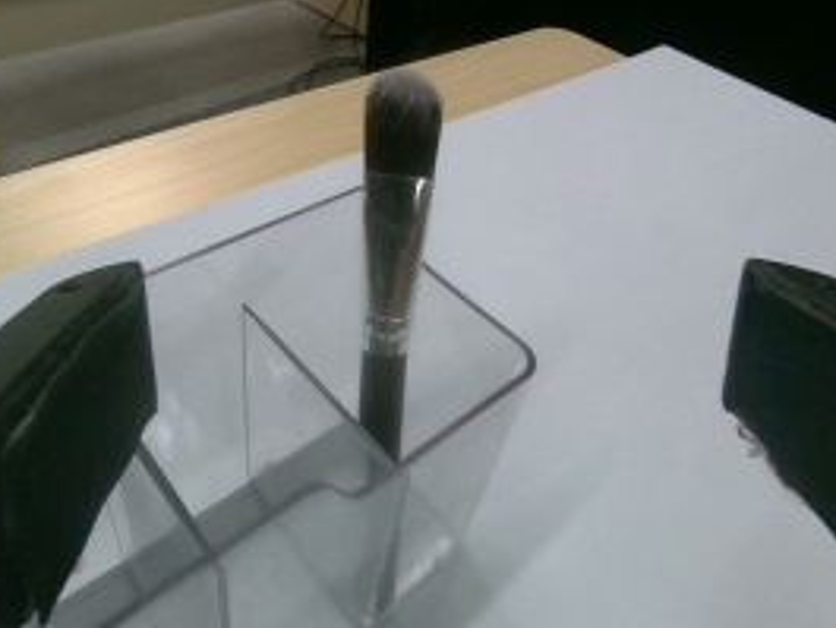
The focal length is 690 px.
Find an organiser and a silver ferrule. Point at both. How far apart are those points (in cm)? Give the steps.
Organiser: pixel (266, 528), depth ~ 10.6 cm
Silver ferrule: pixel (399, 194), depth ~ 16.3 cm
Offset in the image plane ~ 6.1 cm
Depth offset = 16.3 - 10.6 = 5.7 cm
Total distance = sqrt(offset in the image plane**2 + depth offset**2) = sqrt(6.1**2 + 5.7**2) = 8.3 cm
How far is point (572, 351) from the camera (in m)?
0.275
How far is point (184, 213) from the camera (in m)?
0.317
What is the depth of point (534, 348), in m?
0.274
